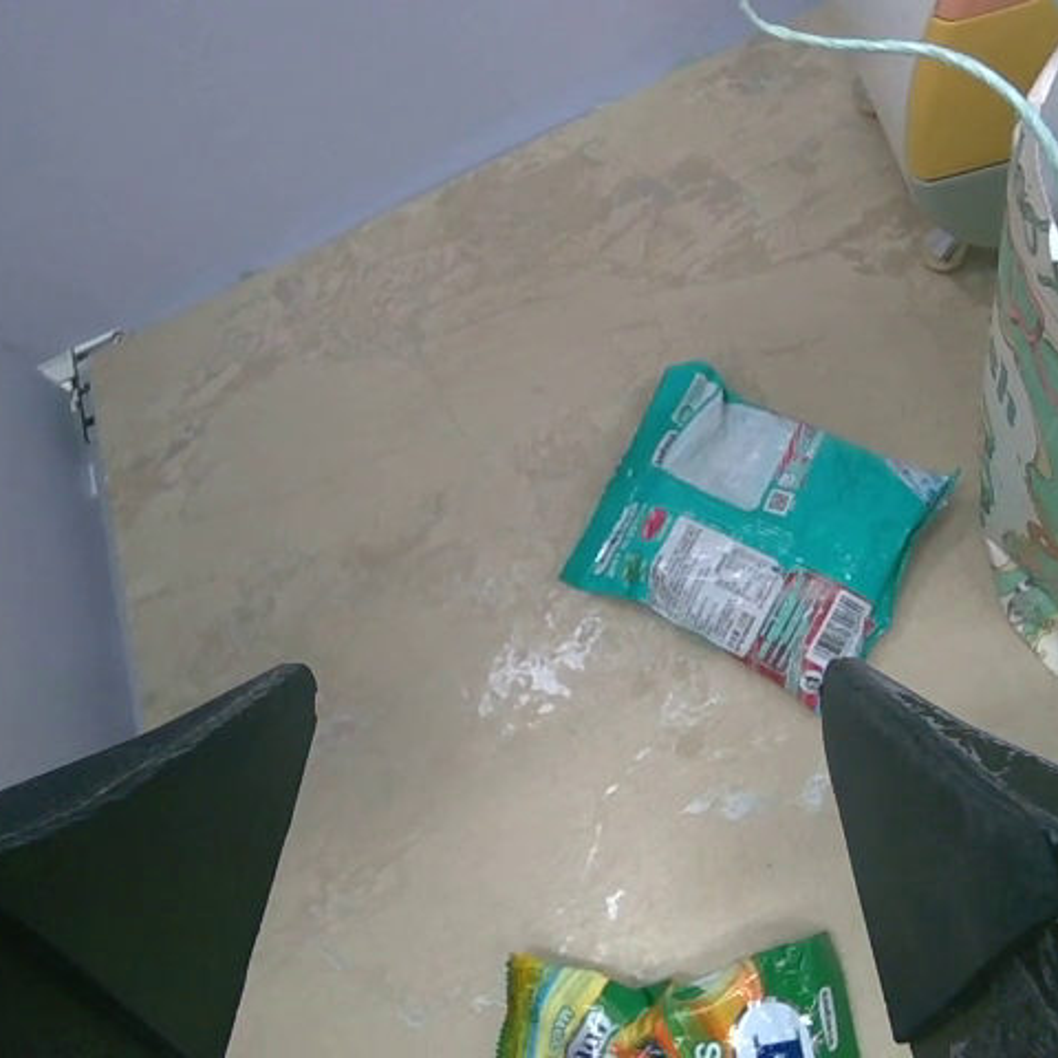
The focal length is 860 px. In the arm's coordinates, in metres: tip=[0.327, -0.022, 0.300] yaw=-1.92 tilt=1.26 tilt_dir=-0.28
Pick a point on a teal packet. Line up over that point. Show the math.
Teal packet: at (752, 532)
Where the gripper would land: (719, 829)
Gap right in the picture ≈ 0.026 m
Gap up in the picture ≈ 0.130 m
Picture right, in the arm's axes = (cos(yaw), sin(yaw)) = (cos(-1.92), sin(-1.92)) = (-0.342, -0.940)
Picture up, in the arm's axes = (-sin(yaw), cos(yaw)) = (0.940, -0.342)
Move = gap right * picture right + gap up * picture up = 0.026 * (-0.342, -0.940) + 0.130 * (0.940, -0.342) = (0.113, -0.069) m
New position = tip + move = (0.327, -0.022) + (0.113, -0.069) = (0.440, -0.091) m
Length of the move = sqrt(0.113^2 + (-0.069)^2) = 0.132 m
Lined up to begin with (within 0.02 m)? 0.132 >= 0.02, so no
